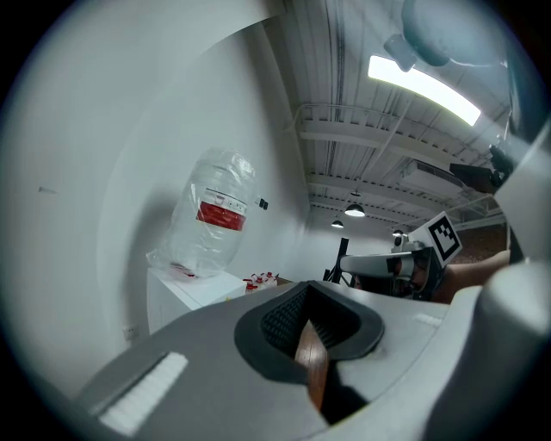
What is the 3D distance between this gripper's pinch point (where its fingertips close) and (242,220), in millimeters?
400

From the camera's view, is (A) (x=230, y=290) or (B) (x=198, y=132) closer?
(A) (x=230, y=290)

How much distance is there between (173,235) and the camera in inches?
13.60

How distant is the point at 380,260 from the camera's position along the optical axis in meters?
0.142

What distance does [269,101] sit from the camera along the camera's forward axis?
3.780ft

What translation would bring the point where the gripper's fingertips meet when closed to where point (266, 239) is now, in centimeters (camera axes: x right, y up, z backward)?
(-16.5, -26.3, -186.3)

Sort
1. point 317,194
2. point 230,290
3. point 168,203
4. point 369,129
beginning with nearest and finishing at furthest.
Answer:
1. point 230,290
2. point 168,203
3. point 369,129
4. point 317,194

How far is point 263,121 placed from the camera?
1178 millimetres

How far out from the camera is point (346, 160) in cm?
262.8

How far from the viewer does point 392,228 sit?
15.446 feet

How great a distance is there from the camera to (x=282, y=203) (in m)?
2.311

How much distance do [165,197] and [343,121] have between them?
2.439 metres

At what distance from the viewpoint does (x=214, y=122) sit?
695mm

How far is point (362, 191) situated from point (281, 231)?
2.554 m

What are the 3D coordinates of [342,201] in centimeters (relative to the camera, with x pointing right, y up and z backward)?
(260.5, 69.1, -481.9)

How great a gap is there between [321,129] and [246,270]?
7.819 ft

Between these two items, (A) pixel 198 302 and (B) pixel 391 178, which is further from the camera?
(B) pixel 391 178

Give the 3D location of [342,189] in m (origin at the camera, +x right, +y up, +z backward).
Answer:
(1.846, 0.855, -3.385)

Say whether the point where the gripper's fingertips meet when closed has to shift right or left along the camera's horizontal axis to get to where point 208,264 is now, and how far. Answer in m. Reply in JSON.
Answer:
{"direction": "left", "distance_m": 0.239}

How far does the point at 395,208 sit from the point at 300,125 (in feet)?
15.323

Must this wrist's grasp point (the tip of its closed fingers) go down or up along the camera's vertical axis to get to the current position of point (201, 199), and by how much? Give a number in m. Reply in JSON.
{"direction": "up", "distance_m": 0.115}

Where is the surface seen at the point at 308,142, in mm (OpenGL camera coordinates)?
(669, 1611, -2449)

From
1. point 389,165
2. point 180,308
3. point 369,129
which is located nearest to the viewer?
point 180,308

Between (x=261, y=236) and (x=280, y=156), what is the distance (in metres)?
1.176

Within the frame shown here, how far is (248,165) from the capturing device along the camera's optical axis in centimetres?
45.0

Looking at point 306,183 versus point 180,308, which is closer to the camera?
point 180,308

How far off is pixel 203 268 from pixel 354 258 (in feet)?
1.427
